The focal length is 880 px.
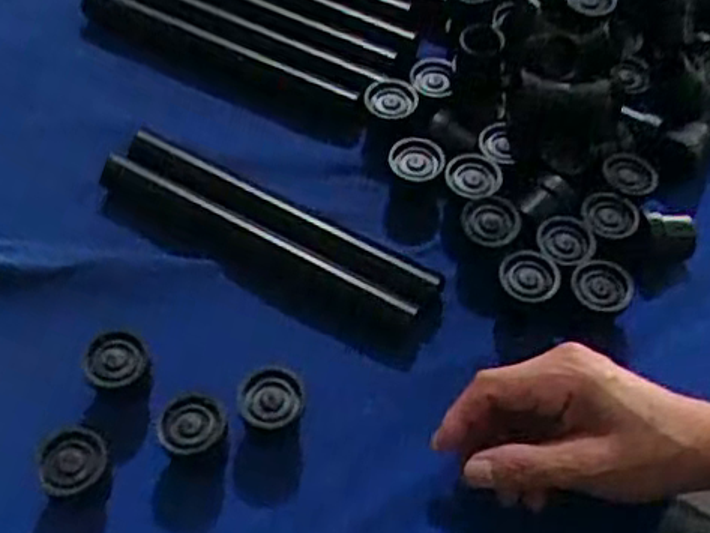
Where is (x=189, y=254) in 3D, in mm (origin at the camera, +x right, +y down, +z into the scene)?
(-101, -7, 539)

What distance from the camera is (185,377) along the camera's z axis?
46.7cm

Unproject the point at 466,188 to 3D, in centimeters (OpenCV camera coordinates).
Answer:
(7.0, -4.9, 55.3)

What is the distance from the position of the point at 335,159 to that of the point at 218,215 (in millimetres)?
100

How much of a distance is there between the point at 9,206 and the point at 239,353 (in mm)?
186

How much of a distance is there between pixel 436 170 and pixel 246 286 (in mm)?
141

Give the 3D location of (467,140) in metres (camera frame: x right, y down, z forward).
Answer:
(0.073, -0.082, 0.573)

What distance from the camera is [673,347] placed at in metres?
0.53

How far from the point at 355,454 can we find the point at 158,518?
4.13 inches

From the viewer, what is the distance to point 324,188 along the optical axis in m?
0.58

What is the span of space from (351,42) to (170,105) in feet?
0.44

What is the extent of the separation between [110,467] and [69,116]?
237 mm

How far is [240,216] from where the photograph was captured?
1.752ft

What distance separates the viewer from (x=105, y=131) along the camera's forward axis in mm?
561

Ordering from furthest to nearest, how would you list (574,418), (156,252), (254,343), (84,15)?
(84,15)
(156,252)
(254,343)
(574,418)

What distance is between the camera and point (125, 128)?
1.842ft

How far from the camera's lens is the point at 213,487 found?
44.8cm

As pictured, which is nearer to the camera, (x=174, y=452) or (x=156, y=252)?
(x=174, y=452)

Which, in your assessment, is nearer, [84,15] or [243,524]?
[243,524]

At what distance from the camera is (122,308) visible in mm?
504

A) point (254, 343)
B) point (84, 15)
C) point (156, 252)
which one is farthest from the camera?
point (84, 15)

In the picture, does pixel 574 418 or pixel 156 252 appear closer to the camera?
pixel 574 418

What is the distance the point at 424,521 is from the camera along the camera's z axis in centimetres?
45.5
